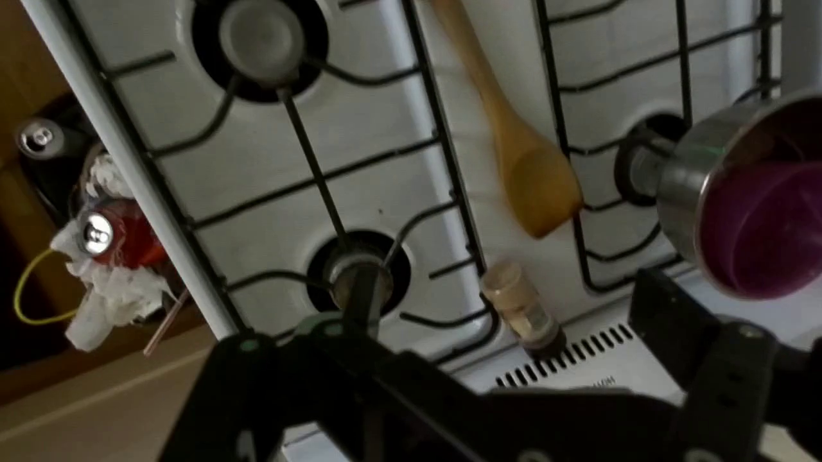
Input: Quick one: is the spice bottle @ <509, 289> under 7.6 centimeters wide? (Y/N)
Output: Y
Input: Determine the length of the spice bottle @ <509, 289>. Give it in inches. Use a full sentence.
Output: The longest measurement of the spice bottle @ <509, 289> is around 4.2 inches.
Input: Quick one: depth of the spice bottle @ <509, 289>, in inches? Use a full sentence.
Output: From the viewpoint of this photo, the spice bottle @ <509, 289> is 16.6 inches away.
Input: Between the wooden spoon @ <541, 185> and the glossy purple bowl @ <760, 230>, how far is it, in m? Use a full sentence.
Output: Going straight from the glossy purple bowl @ <760, 230> to the wooden spoon @ <541, 185> covers 0.200 meters.
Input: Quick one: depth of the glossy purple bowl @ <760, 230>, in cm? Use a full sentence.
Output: The estimated depth of the glossy purple bowl @ <760, 230> from the camera is 42.5 centimeters.
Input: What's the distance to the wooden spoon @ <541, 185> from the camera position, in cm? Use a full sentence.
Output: The wooden spoon @ <541, 185> is at a depth of 43.2 centimeters.
